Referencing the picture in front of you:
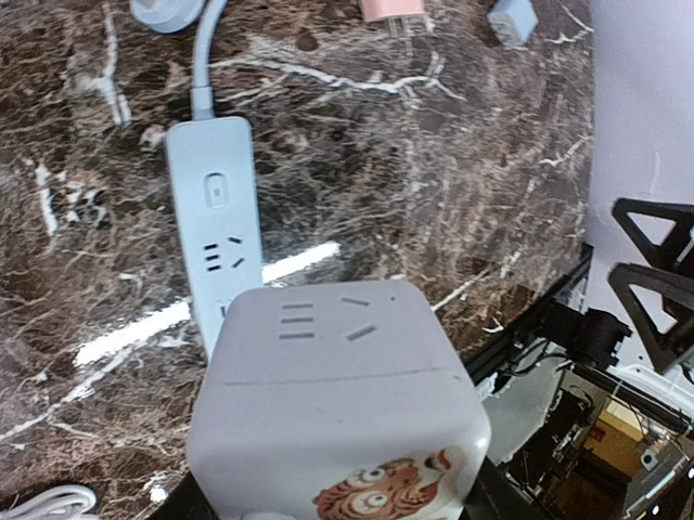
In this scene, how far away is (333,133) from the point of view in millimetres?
242

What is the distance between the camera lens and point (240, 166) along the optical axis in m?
0.19

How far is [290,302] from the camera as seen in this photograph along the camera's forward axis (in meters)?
0.09

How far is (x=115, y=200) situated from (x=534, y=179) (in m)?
0.43

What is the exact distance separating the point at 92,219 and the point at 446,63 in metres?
0.28

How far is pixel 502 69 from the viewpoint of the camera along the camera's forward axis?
12.36 inches

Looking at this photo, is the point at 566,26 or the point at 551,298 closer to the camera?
the point at 566,26

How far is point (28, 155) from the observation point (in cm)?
14.3

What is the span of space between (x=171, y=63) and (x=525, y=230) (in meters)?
0.42

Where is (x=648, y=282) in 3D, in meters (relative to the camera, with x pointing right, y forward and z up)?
(0.181, 0.164, -0.012)

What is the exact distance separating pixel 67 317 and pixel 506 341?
0.53 metres

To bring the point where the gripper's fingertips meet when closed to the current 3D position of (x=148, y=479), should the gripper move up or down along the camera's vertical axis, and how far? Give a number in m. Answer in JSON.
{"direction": "down", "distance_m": 0.128}

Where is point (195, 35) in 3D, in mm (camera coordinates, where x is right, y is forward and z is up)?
(-79, 171, 126)

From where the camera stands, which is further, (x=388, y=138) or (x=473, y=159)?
(x=473, y=159)

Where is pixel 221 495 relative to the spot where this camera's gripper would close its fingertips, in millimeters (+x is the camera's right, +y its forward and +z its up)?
(-24, -35, 11)

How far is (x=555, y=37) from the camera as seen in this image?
35.0cm

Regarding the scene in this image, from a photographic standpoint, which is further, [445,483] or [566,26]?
[566,26]

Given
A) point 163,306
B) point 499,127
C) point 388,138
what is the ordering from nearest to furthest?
point 163,306 < point 388,138 < point 499,127

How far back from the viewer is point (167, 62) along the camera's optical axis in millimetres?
169

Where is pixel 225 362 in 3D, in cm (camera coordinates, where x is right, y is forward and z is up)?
(-2.3, 7.2, -2.1)

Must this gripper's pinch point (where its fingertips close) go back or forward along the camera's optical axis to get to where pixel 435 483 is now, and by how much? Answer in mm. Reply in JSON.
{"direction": "back", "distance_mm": 32}

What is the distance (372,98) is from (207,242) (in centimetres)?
15.3

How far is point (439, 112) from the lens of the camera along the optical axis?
0.29 meters

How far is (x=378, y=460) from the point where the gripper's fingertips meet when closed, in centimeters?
4.3

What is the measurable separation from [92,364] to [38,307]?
2.06 inches

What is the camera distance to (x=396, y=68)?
0.818ft

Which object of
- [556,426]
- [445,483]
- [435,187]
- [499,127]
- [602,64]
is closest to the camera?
[445,483]
